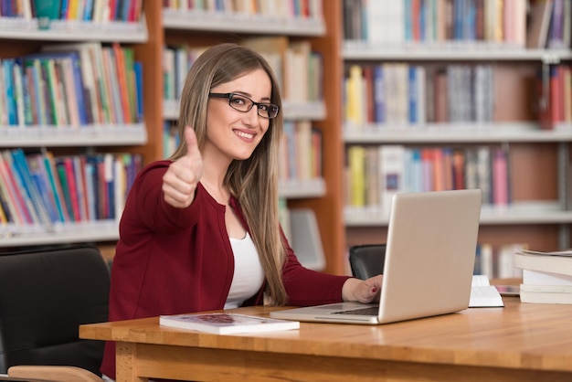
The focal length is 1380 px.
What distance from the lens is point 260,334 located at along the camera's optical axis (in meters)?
2.34

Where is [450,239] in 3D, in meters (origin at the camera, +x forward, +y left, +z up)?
(2.63, -0.31, -0.09)

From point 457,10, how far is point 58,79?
212cm

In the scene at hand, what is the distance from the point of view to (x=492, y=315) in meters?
2.76

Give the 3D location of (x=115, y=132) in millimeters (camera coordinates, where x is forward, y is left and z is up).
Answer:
(5242, 646, 223)

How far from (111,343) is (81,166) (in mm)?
2265

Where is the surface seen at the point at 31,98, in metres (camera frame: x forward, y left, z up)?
(4.99, 0.92, 0.33)

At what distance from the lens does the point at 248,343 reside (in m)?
2.30

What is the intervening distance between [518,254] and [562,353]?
116 centimetres

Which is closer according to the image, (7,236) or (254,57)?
(254,57)

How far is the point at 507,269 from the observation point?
649 centimetres

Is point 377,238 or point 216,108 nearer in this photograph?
point 216,108

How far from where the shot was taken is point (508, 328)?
2.45m

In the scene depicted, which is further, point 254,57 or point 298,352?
point 254,57

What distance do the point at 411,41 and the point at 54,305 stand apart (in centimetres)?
347

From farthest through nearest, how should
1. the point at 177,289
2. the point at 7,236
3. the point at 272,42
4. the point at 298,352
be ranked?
1. the point at 272,42
2. the point at 7,236
3. the point at 177,289
4. the point at 298,352

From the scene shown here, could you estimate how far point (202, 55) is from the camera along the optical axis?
3.26 meters

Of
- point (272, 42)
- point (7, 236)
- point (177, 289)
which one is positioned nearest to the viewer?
point (177, 289)

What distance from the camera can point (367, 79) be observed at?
6.28 metres

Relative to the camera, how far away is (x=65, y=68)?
5.07 metres

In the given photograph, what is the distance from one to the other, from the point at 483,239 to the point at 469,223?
13.6ft

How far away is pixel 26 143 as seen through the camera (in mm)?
4955

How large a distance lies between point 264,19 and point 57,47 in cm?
107
